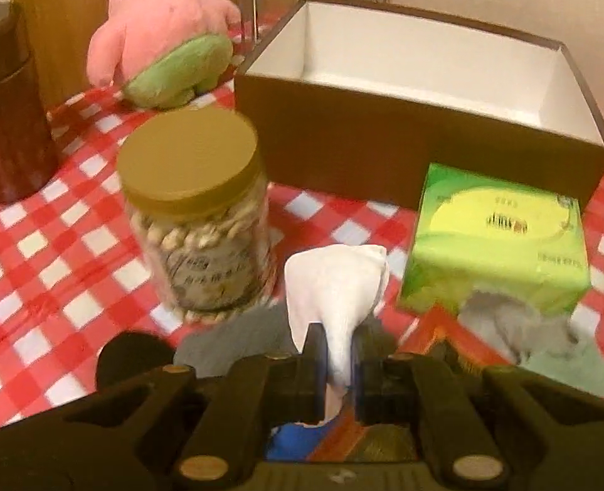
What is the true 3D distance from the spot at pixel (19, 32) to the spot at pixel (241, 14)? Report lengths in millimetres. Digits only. 334
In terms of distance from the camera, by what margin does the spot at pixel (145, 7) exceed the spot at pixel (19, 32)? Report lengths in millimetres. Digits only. 116
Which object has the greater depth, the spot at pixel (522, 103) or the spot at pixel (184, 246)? spot at pixel (522, 103)
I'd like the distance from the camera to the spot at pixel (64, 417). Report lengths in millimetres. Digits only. 72
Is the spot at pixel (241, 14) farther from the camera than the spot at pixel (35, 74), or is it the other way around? spot at pixel (241, 14)
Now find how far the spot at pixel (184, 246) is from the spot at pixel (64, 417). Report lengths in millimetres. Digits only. 220
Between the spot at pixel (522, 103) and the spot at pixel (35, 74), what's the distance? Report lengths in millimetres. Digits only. 593
